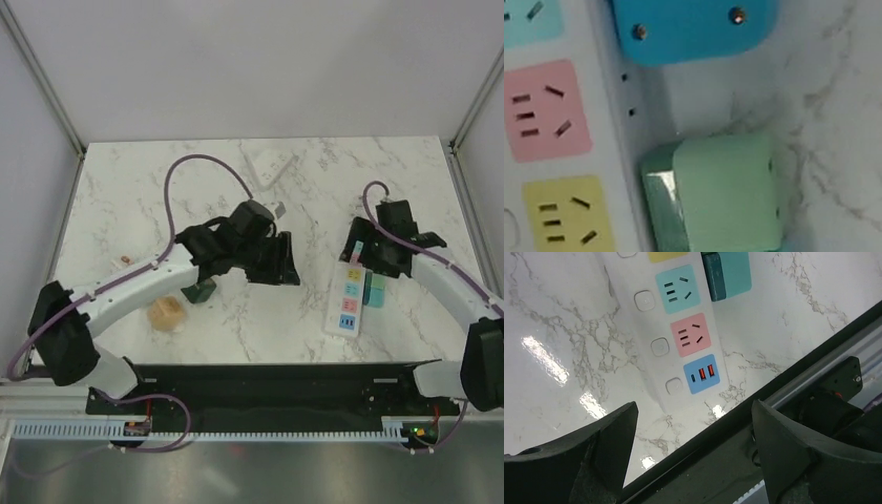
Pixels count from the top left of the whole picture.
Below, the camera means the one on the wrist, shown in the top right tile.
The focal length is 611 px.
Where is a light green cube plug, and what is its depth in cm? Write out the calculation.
Pixel: (714, 196)
Edge pixels: (645, 203), (783, 190)
Size in pixels = √((783 − 645)² + (203 − 190)²) = 139 px
Actual size ≈ 5.0 cm
Distance = focal length × actual size ÷ size in pixels = 611 × 5.0 ÷ 139 = 22.0 cm
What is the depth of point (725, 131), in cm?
23.4
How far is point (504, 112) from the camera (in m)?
0.226
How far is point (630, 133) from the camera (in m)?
0.223
